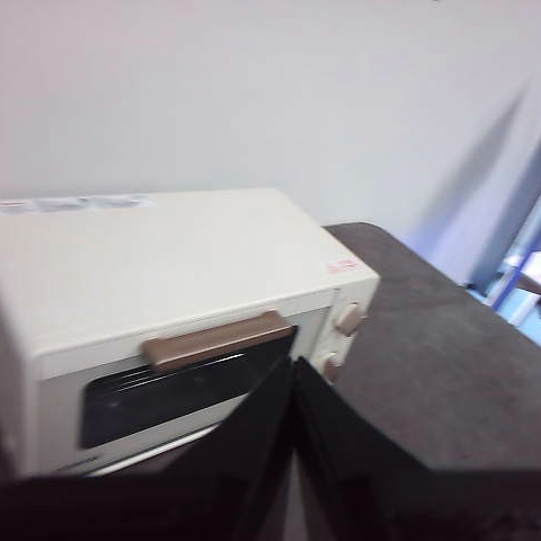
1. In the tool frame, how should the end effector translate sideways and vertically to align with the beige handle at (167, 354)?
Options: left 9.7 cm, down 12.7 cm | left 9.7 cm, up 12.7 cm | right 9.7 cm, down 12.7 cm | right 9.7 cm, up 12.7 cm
left 9.7 cm, down 12.7 cm
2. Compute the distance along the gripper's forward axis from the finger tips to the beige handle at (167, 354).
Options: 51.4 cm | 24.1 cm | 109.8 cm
24.1 cm
